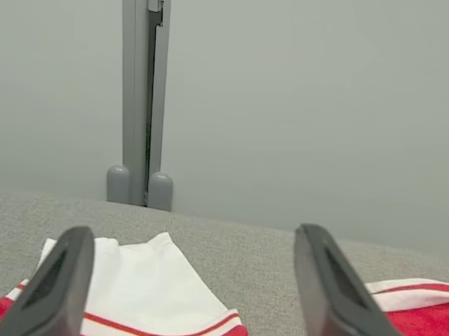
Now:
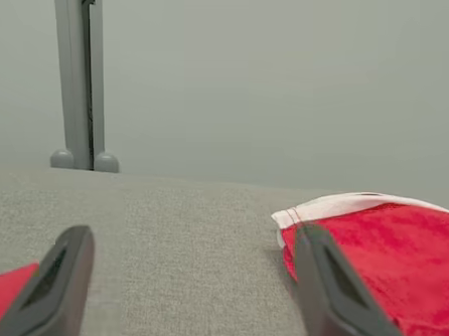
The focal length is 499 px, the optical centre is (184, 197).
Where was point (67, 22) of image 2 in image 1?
[133, 42]
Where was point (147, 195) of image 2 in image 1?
[202, 251]
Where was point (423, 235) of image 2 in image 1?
out of view
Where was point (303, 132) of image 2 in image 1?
[367, 167]
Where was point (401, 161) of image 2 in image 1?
out of view
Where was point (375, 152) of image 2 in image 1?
[443, 193]
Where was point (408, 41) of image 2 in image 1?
out of view
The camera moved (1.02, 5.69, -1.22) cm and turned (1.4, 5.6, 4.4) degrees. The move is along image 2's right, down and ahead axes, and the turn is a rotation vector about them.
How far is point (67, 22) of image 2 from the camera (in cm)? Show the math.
Same point in image 1: (133, 42)
Lens distortion: small
Corrected for the turn = (133, 42) rotated by (-1.4, -5.6, -4.4) degrees = (72, 59)
Parallax in y = 59 - 22 = 37 px
Pixels from centre = 59 - 197 = -138 px
Depth = (focal length · move down - pixels from centre · move ahead) / parallax = (499 · 5.69 - (-138) · (-1.22)) / 37 = (2839.31 - 168.36) / 37 = 2670.95 / 37 = 72.2 cm
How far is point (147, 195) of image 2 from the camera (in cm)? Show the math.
Same point in image 1: (202, 251)
Lens distortion: small
Corrected for the turn = (202, 251) rotated by (-1.4, -5.6, -4.4) degrees = (158, 264)
Parallax in y = 264 - 195 = 69 px
Pixels from centre = 264 - 197 = 67 px
Depth = (focal length · move down - pixels from centre · move ahead) / parallax = (499 · 5.69 - 67 · (-1.22)) / 69 = (2839.31 - (-81.74)) / 69 = 2921.05 / 69 = 42.3 cm
